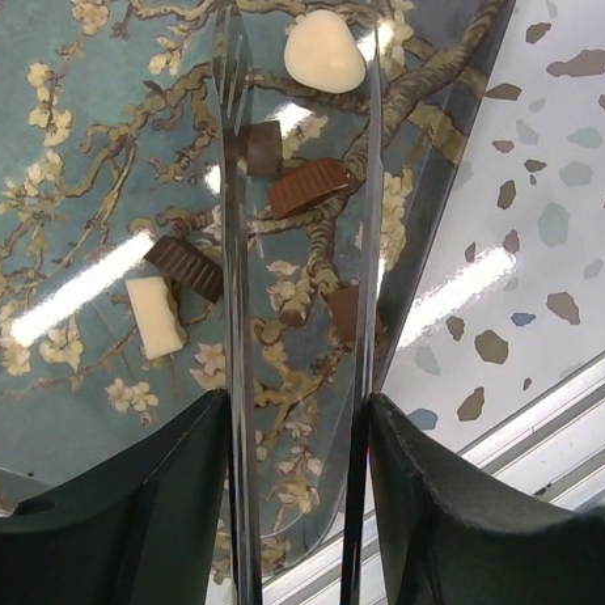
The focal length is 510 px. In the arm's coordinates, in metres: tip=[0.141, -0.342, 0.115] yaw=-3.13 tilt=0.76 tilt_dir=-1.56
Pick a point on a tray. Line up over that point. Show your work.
Tray: at (56, 134)
Going straight down, the gripper lands at: (304, 353)
Gap right in the picture ≈ -0.111 m
Gap up in the picture ≈ 0.099 m
Picture right, in the arm's axes = (cos(yaw), sin(yaw)) = (cos(-3.13), sin(-3.13)) = (-1.000, -0.012)
Picture up, in the arm's axes = (-sin(yaw), cos(yaw)) = (0.012, -1.000)
Move = gap right × picture right + gap up × picture up = -0.111 × (-1.000, -0.012) + 0.099 × (0.012, -1.000) = (0.112, -0.098) m
Target = tip + move = (0.141, -0.342) + (0.112, -0.098) = (0.253, -0.440) m
Length of the move = √(0.112² + (-0.098)²) = 0.149 m
Lined up already (within 0.02 m)? 0.149 ≥ 0.02, so no
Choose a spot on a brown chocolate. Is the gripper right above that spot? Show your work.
Brown chocolate: at (318, 180)
Going straight down, the gripper lands at: (304, 353)
Gap right in the picture ≈ 0.007 m
Gap up in the picture ≈ 0.076 m
Picture right, in the arm's axes = (cos(yaw), sin(yaw)) = (cos(-3.13), sin(-3.13)) = (-1.000, -0.012)
Picture up, in the arm's axes = (-sin(yaw), cos(yaw)) = (0.012, -1.000)
Move = gap right × picture right + gap up × picture up = 0.007 × (-1.000, -0.012) + 0.076 × (0.012, -1.000) = (-0.006, -0.076) m
Target = tip + move = (0.141, -0.342) + (-0.006, -0.076) = (0.135, -0.418) m
Length of the move = √((-0.006)² + (-0.076)²) = 0.076 m
Lined up (within 0.02 m)? 0.076 ≥ 0.02, so no
